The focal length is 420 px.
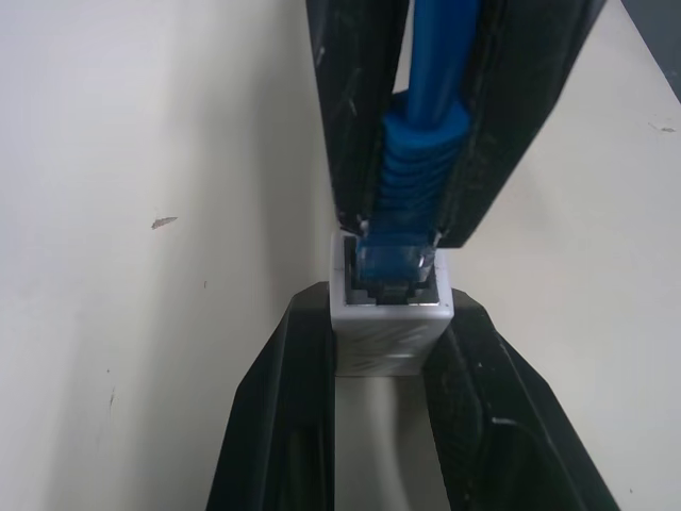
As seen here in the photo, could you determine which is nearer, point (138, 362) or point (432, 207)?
point (432, 207)

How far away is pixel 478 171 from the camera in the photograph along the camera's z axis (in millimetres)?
53

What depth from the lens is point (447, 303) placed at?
7.1cm

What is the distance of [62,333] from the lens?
0.096 meters

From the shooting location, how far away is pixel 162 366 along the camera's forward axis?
0.307ft

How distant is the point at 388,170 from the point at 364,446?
0.059 metres

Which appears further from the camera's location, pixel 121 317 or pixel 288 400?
pixel 121 317

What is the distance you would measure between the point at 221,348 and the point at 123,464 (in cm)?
3.0

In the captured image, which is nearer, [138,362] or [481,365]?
[481,365]

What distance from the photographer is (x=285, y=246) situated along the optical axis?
10.9 centimetres

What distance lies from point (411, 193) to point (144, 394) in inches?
2.89

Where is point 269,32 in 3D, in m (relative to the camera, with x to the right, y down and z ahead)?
(-0.026, -0.083, 0.154)

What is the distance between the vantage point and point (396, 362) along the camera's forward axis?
0.084m

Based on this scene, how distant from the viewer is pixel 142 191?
117 mm

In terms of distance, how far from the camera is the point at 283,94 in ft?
0.453

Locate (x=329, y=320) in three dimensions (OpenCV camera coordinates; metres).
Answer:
(-0.002, 0.011, 0.075)

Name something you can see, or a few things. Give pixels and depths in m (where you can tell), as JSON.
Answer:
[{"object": "clear plug", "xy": [394, 267]}, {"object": "white coupler", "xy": [385, 349], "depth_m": 0.080}]
